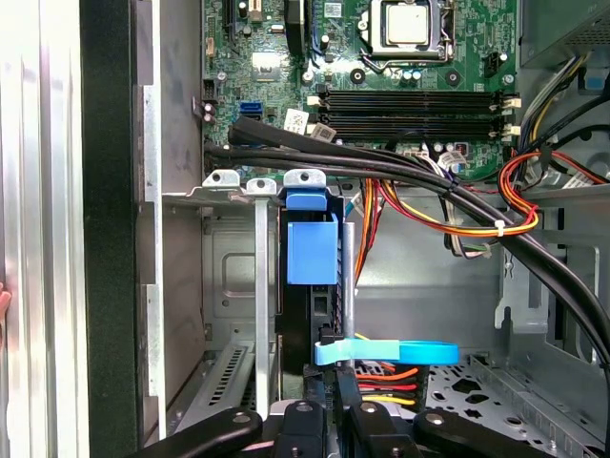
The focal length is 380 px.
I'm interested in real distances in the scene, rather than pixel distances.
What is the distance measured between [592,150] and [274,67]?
0.875ft

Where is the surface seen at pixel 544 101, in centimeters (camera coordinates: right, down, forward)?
(18.1, -10.0, 28.2)

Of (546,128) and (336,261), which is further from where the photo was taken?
(546,128)

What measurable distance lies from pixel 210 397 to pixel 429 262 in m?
0.200

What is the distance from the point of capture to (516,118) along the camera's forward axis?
0.280 m

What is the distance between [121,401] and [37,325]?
0.229 m

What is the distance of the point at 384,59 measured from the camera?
29.1 centimetres

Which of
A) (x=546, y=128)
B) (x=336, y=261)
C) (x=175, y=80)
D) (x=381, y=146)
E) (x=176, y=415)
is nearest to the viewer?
(x=336, y=261)

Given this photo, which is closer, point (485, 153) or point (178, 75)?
point (178, 75)

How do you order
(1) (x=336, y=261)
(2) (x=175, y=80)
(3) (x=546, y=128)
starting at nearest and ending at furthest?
1. (1) (x=336, y=261)
2. (2) (x=175, y=80)
3. (3) (x=546, y=128)

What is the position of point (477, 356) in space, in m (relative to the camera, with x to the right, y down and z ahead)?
(0.145, 0.103, 0.314)

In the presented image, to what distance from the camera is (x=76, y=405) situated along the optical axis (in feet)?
1.030

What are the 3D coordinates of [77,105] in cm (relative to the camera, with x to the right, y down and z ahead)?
(-18.6, -10.5, 30.5)

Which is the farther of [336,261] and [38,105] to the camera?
[38,105]

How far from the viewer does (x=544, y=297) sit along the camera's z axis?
254mm

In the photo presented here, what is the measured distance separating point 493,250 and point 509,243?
81 millimetres

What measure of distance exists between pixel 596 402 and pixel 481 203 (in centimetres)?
13.1

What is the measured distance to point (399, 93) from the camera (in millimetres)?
288

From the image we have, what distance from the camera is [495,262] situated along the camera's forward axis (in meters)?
0.315

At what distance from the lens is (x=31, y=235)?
30.7 cm

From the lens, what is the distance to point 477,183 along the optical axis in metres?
0.296

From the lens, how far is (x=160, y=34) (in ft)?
0.473

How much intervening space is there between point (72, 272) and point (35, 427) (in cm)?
13.4
